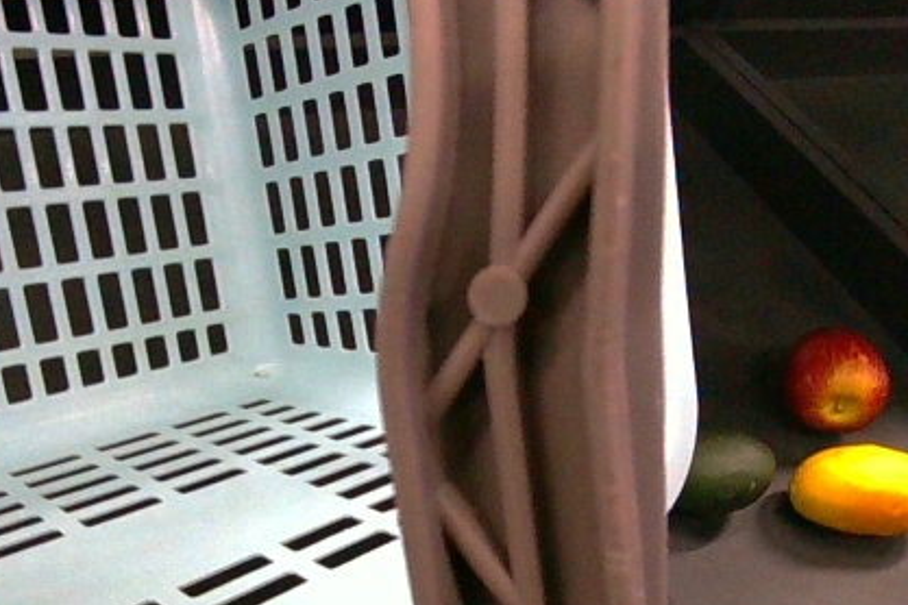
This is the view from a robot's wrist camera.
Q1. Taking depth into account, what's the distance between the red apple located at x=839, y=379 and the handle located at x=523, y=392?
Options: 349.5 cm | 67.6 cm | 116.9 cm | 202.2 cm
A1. 67.6 cm

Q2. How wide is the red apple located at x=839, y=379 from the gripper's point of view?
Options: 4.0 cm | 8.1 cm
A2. 8.1 cm

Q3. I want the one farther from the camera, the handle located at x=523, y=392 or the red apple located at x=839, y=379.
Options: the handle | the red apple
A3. the red apple

